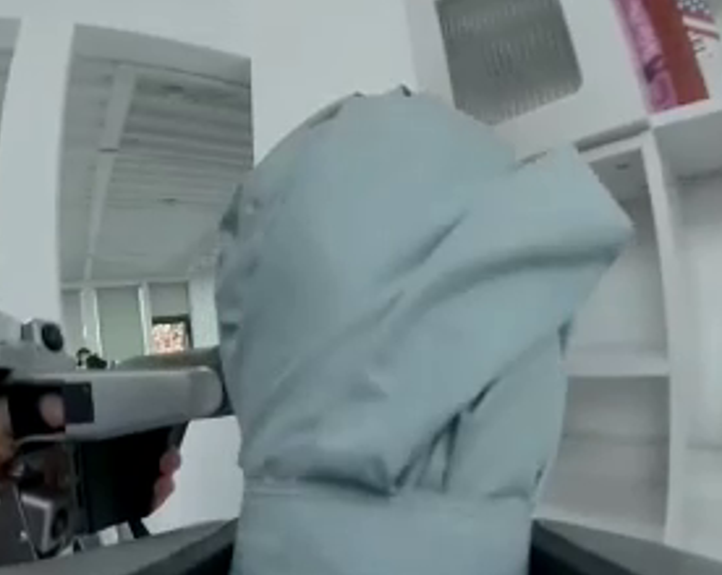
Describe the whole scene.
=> A large bundle of pale blue-grey fabric fills the middle of the view, with dark gripper parts at the bottom edge. On the left, a hand is holding a grey and black device. Behind are white walls, white shelves on the right, and a room with a white ceiling and windows on the left.
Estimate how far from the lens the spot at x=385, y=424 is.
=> About 7.4 centimetres.
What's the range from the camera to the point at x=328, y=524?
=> About 7.0 centimetres.
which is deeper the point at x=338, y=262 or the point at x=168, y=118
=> The point at x=168, y=118.
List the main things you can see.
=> Blue-grey fabric, hand-held device, fingers, white shelves, windows, ceiling, dark gripper parts
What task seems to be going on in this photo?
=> Handling a piece of fabric
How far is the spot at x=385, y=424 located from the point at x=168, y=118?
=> About 287.1 centimetres.
